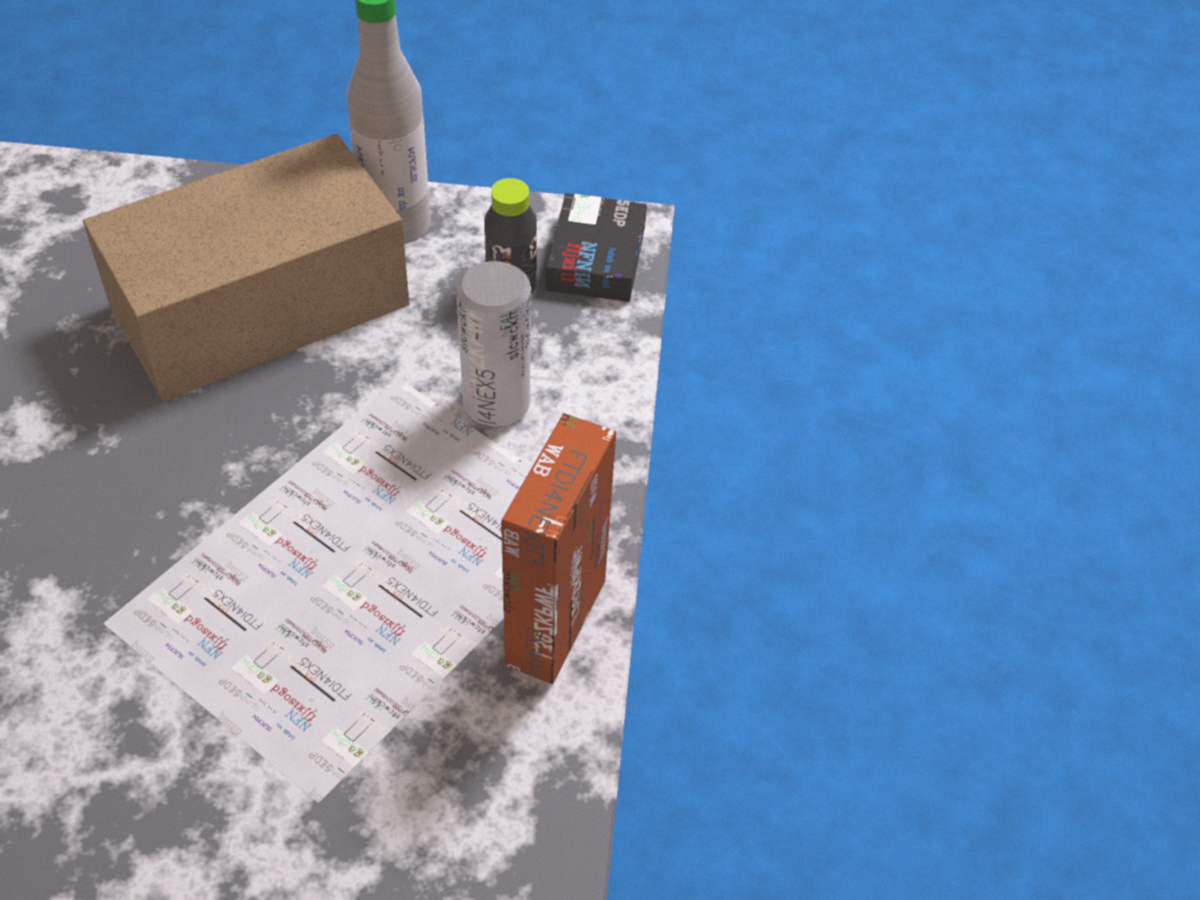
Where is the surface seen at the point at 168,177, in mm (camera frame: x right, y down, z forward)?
(-384, -243, 1309)

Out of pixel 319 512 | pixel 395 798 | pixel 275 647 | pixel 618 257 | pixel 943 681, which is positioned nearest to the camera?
pixel 395 798

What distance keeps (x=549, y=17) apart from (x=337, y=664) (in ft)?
7.106

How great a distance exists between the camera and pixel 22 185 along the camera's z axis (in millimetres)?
1296

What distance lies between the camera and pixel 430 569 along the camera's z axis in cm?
105.9

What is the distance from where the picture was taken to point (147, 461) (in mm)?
1111

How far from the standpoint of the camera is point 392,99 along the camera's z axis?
1.153m

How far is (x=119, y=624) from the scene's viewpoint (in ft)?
3.350

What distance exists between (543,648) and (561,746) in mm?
67

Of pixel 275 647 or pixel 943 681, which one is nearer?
pixel 275 647

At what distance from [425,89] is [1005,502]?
1329mm

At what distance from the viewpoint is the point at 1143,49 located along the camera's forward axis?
2931mm

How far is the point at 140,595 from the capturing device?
1.036 m

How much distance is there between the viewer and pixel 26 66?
2766 millimetres

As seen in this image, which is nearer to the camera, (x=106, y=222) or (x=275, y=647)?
(x=275, y=647)

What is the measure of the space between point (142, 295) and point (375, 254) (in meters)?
0.181

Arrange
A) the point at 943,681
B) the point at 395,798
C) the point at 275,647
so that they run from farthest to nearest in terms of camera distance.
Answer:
1. the point at 943,681
2. the point at 275,647
3. the point at 395,798

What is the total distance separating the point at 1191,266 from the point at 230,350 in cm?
193.2

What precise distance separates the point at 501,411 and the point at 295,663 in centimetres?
25.0

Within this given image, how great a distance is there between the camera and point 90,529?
1070 millimetres

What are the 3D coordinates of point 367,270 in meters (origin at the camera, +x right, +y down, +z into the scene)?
(-0.184, -0.142, 1.166)

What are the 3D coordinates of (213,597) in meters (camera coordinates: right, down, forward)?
(-0.273, 0.104, 1.038)

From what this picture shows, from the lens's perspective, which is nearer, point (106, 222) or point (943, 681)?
point (106, 222)
